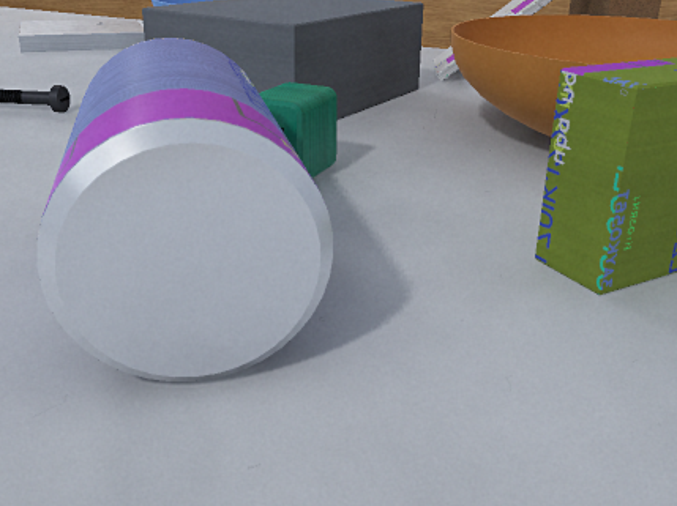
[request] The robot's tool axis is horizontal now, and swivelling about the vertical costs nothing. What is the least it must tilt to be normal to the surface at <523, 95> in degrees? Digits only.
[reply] 34
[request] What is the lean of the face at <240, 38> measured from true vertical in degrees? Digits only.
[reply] 0
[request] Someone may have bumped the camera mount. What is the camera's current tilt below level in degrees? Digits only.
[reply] 25
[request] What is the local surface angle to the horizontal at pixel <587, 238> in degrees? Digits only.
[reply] 90
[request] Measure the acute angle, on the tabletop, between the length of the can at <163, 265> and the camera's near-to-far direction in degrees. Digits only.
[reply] 14
